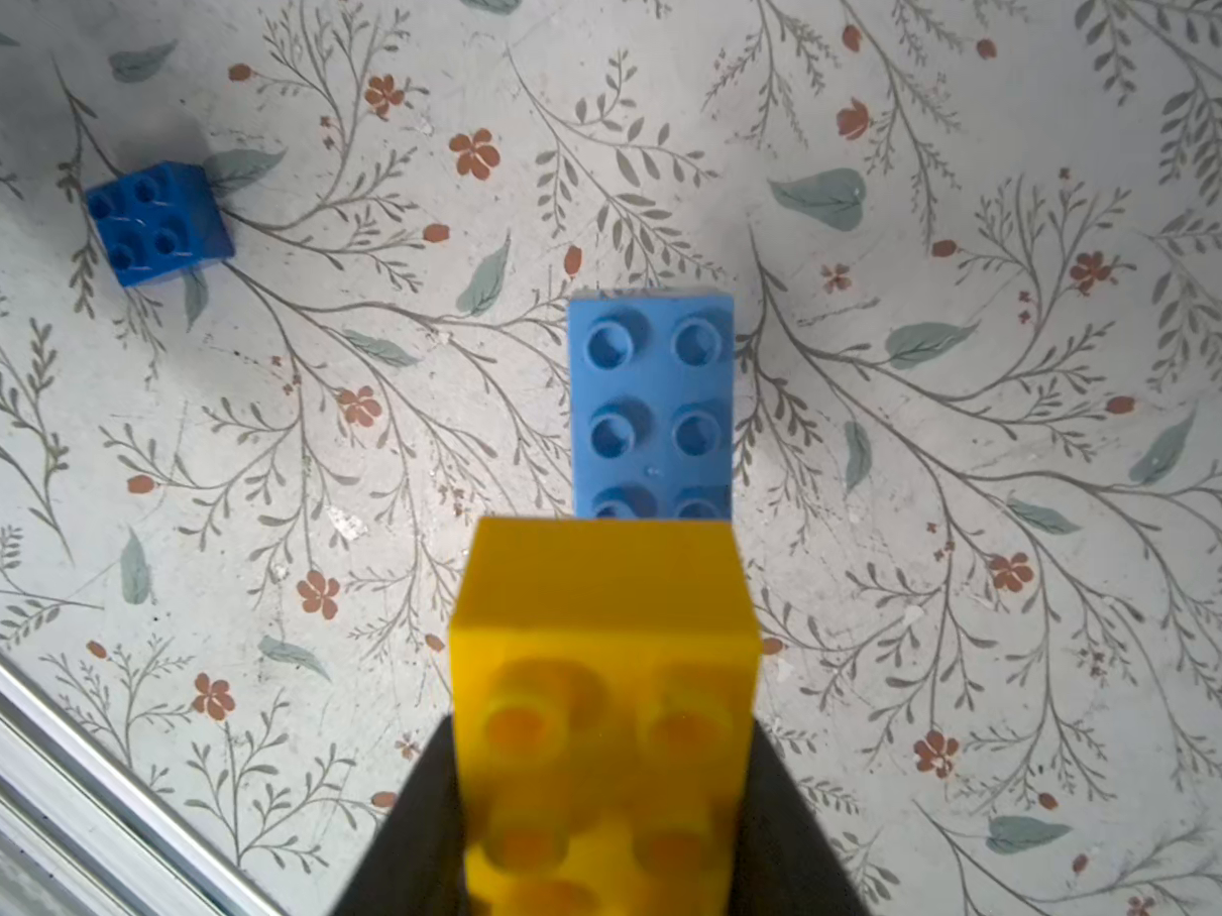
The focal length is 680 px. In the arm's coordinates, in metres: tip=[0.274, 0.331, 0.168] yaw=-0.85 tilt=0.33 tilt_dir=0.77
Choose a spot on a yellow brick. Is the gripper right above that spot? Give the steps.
Yellow brick: at (604, 634)
Where the gripper would land: (609, 753)
Offset right in the picture ≈ 0.000 m
Offset up in the picture ≈ 0.028 m
Picture right, in the arm's axes = (cos(yaw), sin(yaw)) = (cos(-0.85), sin(-0.85)) = (0.660, -0.751)
Picture up, in the arm's axes = (-sin(yaw), cos(yaw)) = (0.751, 0.660)
Move = offset right × picture right + offset up × picture up = 0.000 × (0.660, -0.751) + 0.028 × (0.751, 0.660) = (0.021, 0.018) m
Target = tip + move = (0.274, 0.331) + (0.021, 0.018) = (0.295, 0.349) m
Distance to move = √(0.021² + 0.018²) = 0.028 m
Lined up (within 0.02 m)? 0.028 ≥ 0.02, so no
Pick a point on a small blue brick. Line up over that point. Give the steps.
Small blue brick: at (651, 347)
Where the gripper would land: (609, 753)
Offset right in the picture ≈ 0.007 m
Offset up in the picture ≈ 0.049 m
Picture right, in the arm's axes = (cos(yaw), sin(yaw)) = (cos(-0.85), sin(-0.85)) = (0.660, -0.751)
Picture up, in the arm's axes = (-sin(yaw), cos(yaw)) = (0.751, 0.660)
Move = offset right × picture right + offset up × picture up = 0.007 × (0.660, -0.751) + 0.049 × (0.751, 0.660) = (0.041, 0.027) m
Target = tip + move = (0.274, 0.331) + (0.041, 0.027) = (0.315, 0.358) m
Distance to move = √(0.041² + 0.027²) = 0.049 m
Lined up before the move (within 0.02 m)? 0.049 ≥ 0.02, so no
